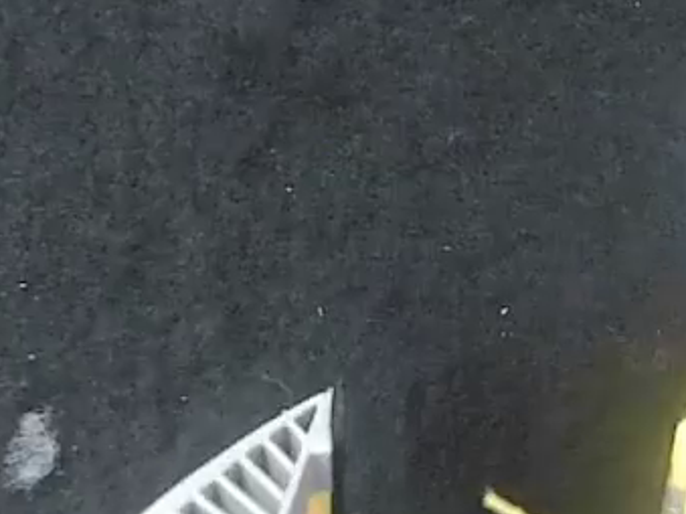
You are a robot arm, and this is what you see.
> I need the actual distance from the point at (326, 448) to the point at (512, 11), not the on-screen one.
102 mm
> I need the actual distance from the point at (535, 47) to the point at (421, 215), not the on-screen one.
41 mm
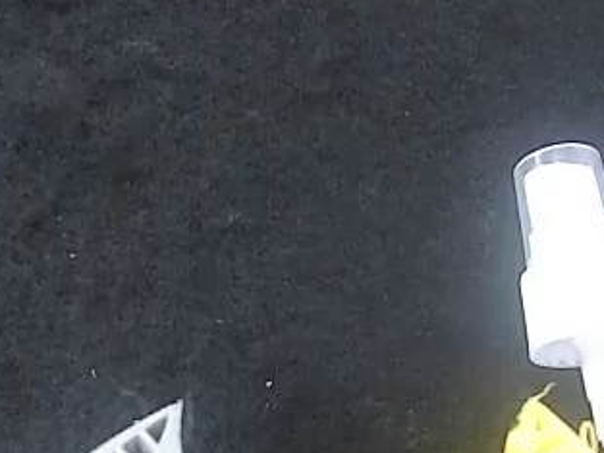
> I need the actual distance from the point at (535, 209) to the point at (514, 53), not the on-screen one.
45 mm
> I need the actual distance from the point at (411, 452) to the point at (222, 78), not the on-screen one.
88 mm
